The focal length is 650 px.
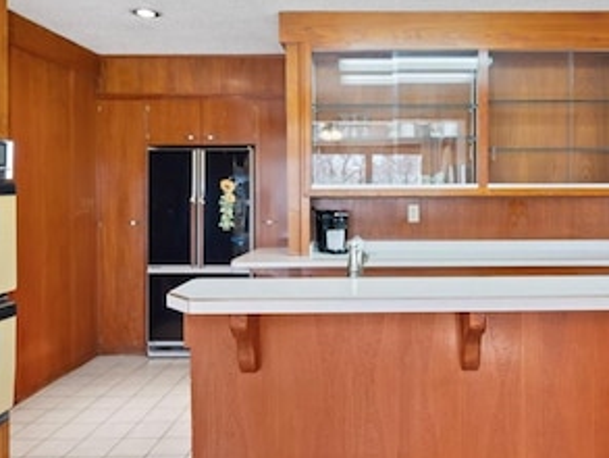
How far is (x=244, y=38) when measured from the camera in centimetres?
469

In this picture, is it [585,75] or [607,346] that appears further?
[585,75]

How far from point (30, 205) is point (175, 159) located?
1214 millimetres

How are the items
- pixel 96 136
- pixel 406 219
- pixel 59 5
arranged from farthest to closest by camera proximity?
pixel 96 136
pixel 406 219
pixel 59 5

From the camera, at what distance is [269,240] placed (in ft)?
17.6

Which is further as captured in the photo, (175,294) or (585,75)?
(585,75)

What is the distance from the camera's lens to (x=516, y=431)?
195 cm

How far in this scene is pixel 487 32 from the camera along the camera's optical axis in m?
3.97

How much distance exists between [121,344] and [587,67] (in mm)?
4207

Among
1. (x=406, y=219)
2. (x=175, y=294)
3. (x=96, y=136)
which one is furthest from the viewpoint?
(x=96, y=136)

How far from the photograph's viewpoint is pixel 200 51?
203 inches

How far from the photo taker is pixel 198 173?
5.31 metres

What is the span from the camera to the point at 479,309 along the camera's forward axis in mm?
1730

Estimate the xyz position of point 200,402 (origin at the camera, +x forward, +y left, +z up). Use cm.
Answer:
(199, 30, -51)

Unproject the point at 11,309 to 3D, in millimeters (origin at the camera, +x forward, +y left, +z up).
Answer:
(3095, 1316, -354)

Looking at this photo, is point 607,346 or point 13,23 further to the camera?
point 13,23

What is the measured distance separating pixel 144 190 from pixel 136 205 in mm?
140

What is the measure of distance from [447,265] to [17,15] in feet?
10.3

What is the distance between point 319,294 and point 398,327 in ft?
0.95

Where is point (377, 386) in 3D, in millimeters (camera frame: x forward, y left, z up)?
(1972, -227, -471)

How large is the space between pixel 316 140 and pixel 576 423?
2.66m

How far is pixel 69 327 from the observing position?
5.12 meters

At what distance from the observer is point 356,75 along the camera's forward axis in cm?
422
